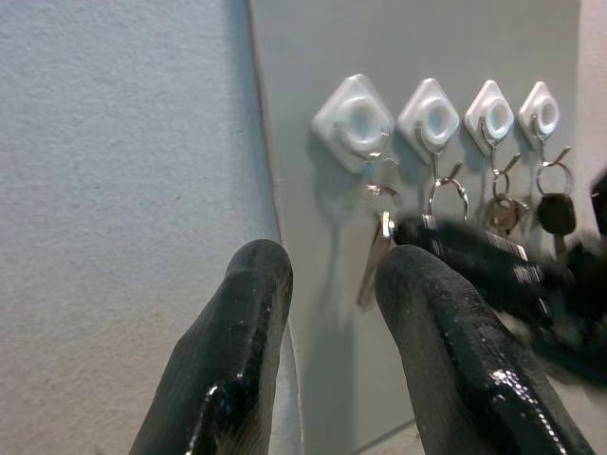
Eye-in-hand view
Which object, the spot at pixel 478,212 or the spot at pixel 114,229, has more distance to the camera?
Answer: the spot at pixel 478,212
What distance is the spot at pixel 392,268 from the camera at?
Answer: around 9.5cm
Figure out whether the spot at pixel 311,353 or the spot at pixel 40,367 is nearer the camera.
Answer: the spot at pixel 40,367
